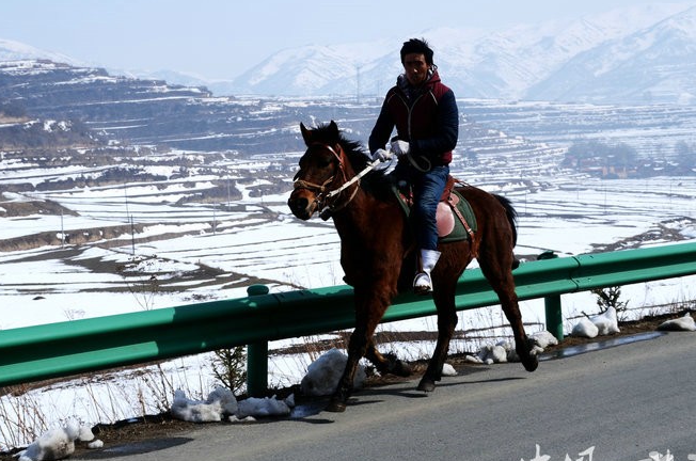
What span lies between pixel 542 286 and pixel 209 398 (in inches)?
156

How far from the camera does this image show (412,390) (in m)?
8.19

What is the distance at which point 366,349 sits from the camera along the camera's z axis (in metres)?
7.92

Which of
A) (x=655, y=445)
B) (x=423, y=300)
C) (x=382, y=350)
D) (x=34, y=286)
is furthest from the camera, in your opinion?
(x=34, y=286)

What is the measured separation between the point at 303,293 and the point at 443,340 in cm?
114

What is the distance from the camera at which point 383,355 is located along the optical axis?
892 centimetres

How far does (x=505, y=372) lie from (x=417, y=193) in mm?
1900

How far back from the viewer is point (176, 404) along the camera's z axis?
7541mm

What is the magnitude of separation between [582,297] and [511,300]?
110ft

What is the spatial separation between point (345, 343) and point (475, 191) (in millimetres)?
2969

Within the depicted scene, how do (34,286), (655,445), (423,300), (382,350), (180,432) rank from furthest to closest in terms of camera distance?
(34,286) → (382,350) → (423,300) → (180,432) → (655,445)

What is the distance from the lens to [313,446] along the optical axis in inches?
250

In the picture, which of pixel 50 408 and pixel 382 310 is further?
pixel 50 408

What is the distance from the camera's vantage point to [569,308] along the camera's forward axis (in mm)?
33551

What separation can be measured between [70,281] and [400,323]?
49.0m

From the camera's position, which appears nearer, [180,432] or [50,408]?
[180,432]

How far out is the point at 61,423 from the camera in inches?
340

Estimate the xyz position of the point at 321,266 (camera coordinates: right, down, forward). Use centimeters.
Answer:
(-181, 246, 7318)

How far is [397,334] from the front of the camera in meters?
15.4

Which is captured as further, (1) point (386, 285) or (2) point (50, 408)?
(2) point (50, 408)

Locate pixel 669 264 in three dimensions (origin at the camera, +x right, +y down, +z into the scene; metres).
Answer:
(3.43, 0.36, 11.52)

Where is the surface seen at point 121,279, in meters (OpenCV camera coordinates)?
(-16.23, 3.48, 75.32)

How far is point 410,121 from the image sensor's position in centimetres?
794
